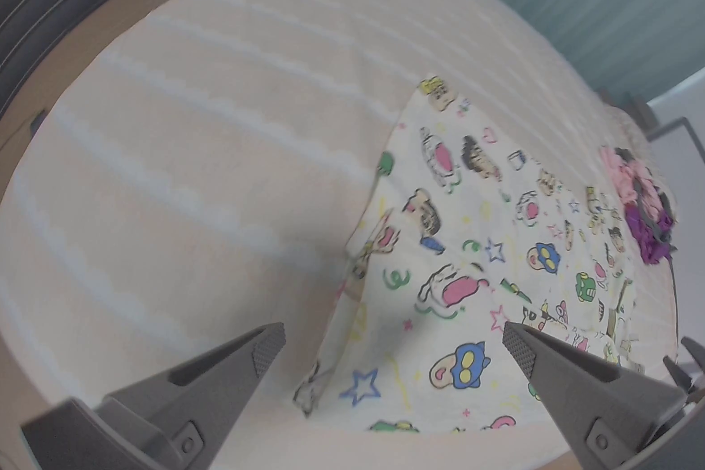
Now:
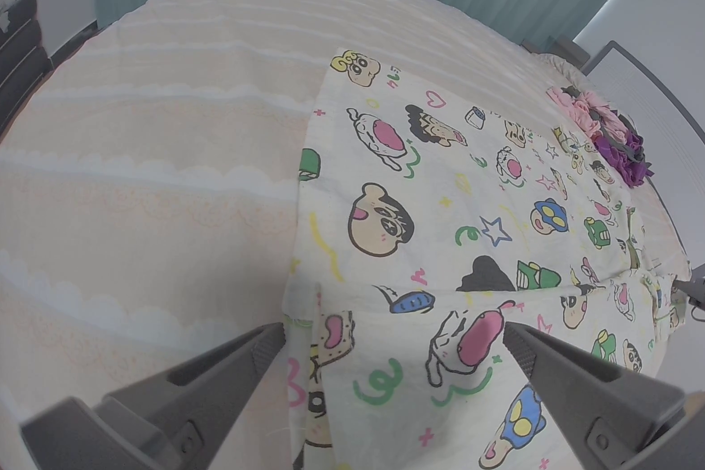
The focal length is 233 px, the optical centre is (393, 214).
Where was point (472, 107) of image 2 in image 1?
[517, 150]
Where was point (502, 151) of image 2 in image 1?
[528, 193]
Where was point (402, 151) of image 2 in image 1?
[450, 172]
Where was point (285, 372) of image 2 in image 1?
[336, 285]
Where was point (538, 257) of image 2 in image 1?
[520, 283]
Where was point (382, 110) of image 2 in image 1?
[446, 135]
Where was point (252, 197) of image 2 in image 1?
[345, 174]
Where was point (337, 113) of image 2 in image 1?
[413, 129]
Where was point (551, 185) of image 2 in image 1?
[558, 234]
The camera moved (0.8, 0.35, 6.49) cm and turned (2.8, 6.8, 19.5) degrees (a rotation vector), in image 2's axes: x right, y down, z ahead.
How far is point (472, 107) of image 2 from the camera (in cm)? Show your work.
Same point in image 1: (517, 150)
Lens distortion: too large to triangulate
Depth ≈ 24.7 cm
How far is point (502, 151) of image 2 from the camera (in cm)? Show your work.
Same point in image 1: (528, 193)
Lens distortion: too large to triangulate
Depth ≈ 23.4 cm
